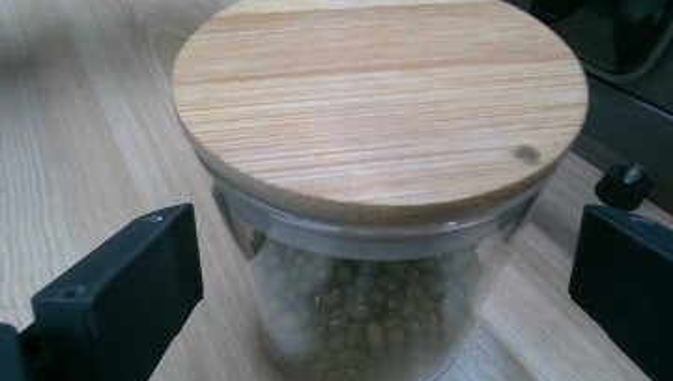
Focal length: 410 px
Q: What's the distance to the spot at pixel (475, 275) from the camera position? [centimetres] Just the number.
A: 8.4
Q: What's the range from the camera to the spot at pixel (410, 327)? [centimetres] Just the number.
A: 9.2
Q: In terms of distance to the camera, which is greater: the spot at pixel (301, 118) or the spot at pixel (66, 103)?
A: spot at pixel (66, 103)
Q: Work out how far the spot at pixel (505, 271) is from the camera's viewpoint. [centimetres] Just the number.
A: 16.6
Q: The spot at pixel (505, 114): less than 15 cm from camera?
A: Yep
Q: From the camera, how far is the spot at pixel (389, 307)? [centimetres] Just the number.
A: 8.3
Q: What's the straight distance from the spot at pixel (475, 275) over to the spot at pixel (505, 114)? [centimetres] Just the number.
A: 3.4
